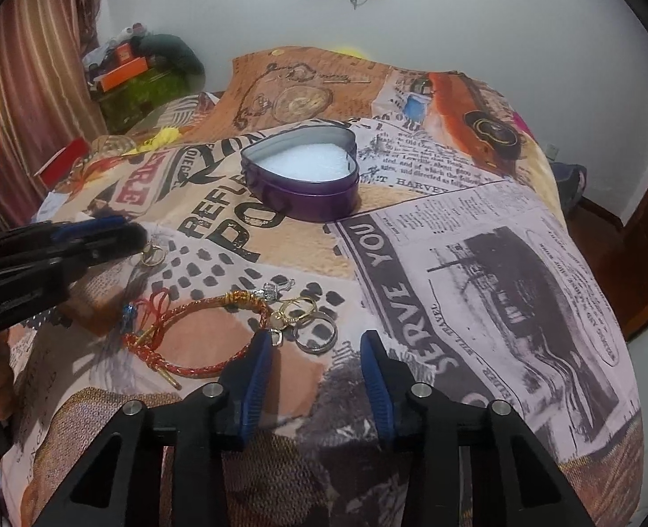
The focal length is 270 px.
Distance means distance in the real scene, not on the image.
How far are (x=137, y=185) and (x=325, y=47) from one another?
131.1cm

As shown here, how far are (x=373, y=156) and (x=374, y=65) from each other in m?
0.604

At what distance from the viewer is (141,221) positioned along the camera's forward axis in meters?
0.191

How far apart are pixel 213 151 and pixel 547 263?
360 mm

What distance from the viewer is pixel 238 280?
0.515ft

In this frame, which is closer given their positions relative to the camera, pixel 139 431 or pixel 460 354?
pixel 139 431

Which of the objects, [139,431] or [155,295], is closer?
[139,431]

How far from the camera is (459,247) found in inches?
6.79

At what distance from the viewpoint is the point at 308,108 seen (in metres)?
0.488

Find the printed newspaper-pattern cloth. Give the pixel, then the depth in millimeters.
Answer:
[477, 253], 169 millimeters

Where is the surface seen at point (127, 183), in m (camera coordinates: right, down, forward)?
(-0.228, -0.096, 0.250)

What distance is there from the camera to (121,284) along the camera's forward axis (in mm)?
142

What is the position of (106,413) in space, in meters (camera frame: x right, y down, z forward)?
(-0.095, 0.065, 0.078)

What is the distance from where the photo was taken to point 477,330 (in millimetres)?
132

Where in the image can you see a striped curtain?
(33, 66)

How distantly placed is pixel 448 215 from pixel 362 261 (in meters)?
0.089

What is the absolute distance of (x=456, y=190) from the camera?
8.70 inches

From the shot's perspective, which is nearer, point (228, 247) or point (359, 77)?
point (228, 247)

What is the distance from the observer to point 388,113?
411mm
